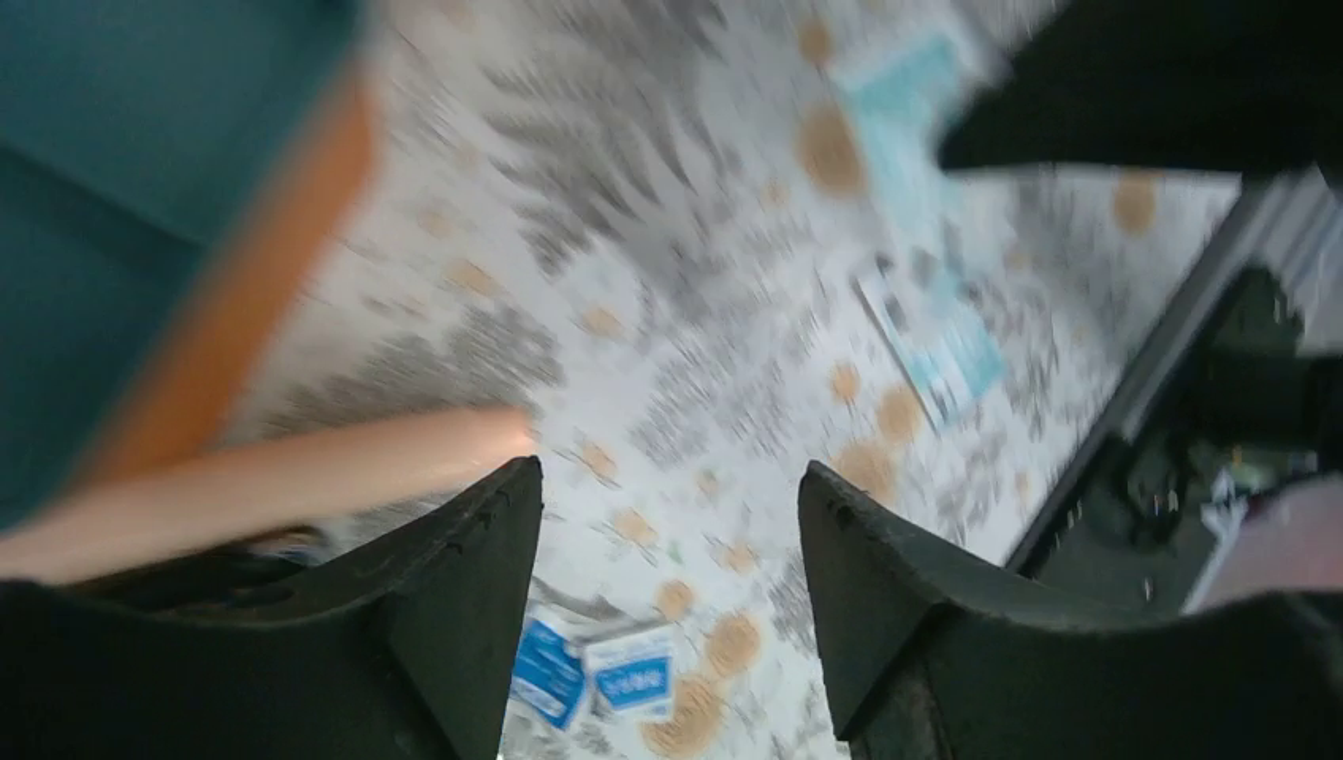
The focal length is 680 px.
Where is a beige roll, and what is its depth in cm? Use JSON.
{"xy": [244, 491], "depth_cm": 23.3}
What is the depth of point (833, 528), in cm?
11.3
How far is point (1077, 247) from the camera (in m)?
0.41
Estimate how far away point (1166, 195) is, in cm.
43.8
